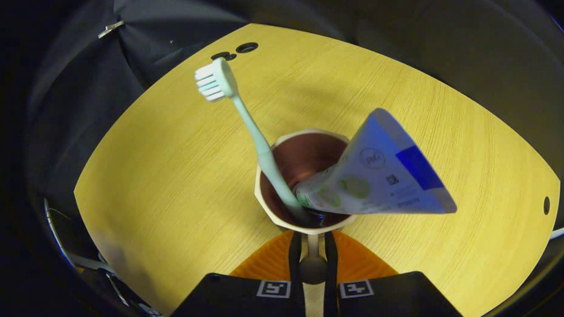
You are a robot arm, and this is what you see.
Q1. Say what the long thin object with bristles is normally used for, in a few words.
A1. Cleaning teeth.

Q2. Out of the pale green toothbrush at <266, 159> and the spot at <335, 81>, which is closer in?
A2. the pale green toothbrush at <266, 159>

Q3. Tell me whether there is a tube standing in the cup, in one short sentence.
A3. Yes, there is a tube standing in the cup.

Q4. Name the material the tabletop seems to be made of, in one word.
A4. Wood.

Q5. Compare the depth of the cup at <280, 218> and the spot at <228, 118>; which is closer to the camera?
A5. the cup at <280, 218>

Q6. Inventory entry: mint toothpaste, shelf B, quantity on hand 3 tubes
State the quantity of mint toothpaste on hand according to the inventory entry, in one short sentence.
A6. There are 3 tubes of mint toothpaste on hand.

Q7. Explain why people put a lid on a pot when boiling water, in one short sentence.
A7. A lid keeps the heat in, so the water boils faster.

